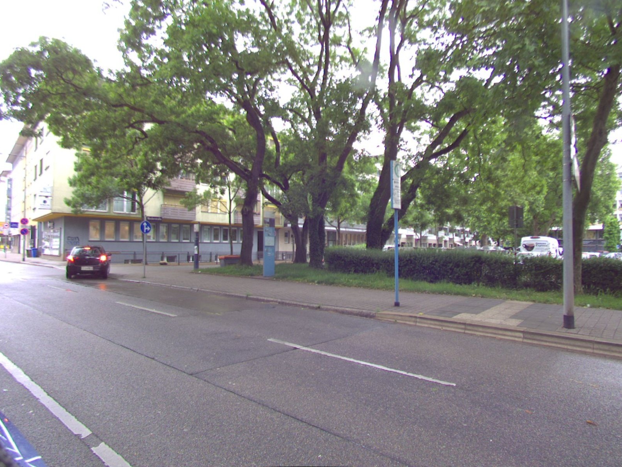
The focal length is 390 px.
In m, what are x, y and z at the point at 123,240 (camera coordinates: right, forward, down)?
(-17.35, 35.79, 0.62)

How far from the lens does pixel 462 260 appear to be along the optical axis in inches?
540

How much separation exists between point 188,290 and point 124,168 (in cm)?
1380

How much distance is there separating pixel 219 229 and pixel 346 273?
30.0m

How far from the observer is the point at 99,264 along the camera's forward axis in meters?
17.4

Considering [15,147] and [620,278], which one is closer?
[620,278]

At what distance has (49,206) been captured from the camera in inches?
1196

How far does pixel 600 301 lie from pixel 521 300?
164 cm

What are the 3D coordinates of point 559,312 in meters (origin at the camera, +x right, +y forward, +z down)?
(5.31, 8.31, 1.64)

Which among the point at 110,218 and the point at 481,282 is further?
the point at 110,218

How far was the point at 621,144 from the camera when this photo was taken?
636 inches

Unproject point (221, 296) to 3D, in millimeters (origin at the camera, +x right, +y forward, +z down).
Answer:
(-2874, 12429, 1957)

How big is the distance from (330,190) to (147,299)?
9.60 m

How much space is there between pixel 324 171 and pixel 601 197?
4727cm

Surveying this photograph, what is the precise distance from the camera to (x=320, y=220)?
20.3 meters

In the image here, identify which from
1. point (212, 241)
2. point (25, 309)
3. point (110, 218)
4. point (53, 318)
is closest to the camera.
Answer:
point (53, 318)

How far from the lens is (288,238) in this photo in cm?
5339

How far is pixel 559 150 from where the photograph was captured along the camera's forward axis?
2188 centimetres

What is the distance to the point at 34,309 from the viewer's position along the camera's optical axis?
895 centimetres

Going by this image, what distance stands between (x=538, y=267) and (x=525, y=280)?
0.56 metres

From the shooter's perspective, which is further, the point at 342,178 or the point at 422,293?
the point at 342,178

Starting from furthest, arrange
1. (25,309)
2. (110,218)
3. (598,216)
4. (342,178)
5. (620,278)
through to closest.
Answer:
(598,216) > (110,218) > (342,178) > (620,278) > (25,309)

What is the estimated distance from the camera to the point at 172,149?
2409 centimetres
